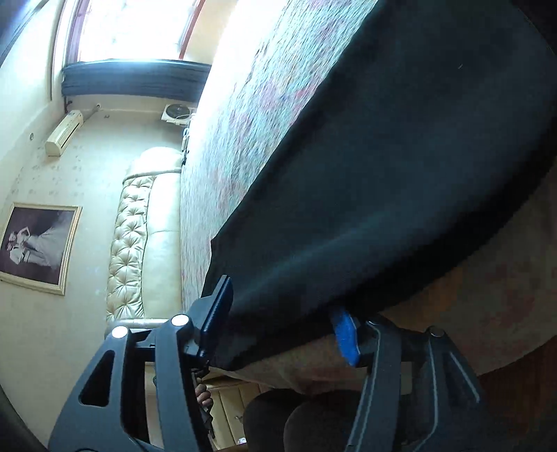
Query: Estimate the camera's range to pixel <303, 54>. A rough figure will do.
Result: Somewhere near 18 centimeters.
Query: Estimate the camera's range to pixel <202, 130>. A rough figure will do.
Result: Somewhere near 88 centimeters.
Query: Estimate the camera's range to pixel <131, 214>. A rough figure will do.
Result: Somewhere near 141 centimeters.
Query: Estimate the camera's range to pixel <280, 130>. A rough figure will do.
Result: Somewhere near 22 centimeters.
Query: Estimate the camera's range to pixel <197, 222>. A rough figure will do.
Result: Somewhere near 73 centimeters.
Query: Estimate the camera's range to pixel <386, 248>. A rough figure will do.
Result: Somewhere near 9 centimeters.
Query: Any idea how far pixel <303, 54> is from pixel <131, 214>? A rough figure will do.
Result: Straight line: 172 centimeters.
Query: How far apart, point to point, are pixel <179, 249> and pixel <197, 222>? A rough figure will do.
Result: The distance is about 73 centimeters.
